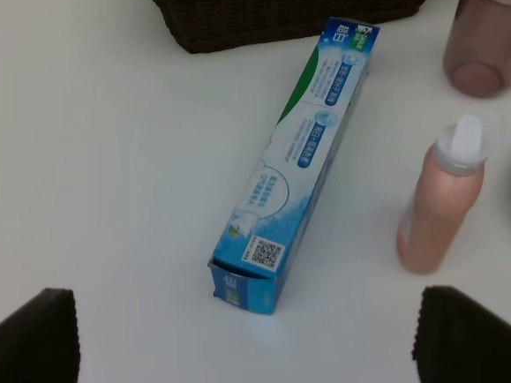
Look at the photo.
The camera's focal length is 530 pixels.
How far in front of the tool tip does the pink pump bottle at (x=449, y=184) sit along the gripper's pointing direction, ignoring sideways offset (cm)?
16.5 cm
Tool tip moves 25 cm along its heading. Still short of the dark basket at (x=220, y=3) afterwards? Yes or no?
Yes
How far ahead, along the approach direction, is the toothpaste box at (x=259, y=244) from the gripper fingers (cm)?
17.4 cm
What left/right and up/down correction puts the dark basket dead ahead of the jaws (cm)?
Left 1.3 cm and up 3.1 cm
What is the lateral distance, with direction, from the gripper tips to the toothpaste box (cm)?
Right 1.2 cm
